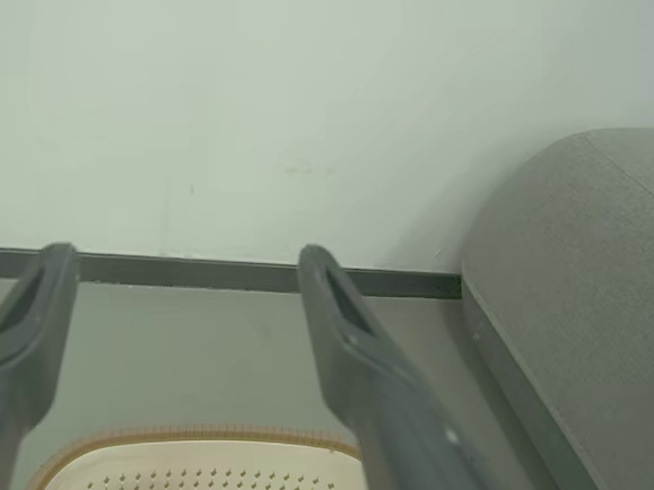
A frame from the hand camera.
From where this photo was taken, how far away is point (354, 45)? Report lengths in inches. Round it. about 24 in
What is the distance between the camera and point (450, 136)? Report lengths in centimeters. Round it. about 72 cm
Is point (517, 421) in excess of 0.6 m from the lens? yep
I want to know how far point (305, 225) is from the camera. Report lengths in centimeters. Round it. about 75 cm
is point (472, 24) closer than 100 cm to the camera yep
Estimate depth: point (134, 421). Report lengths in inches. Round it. about 22 in
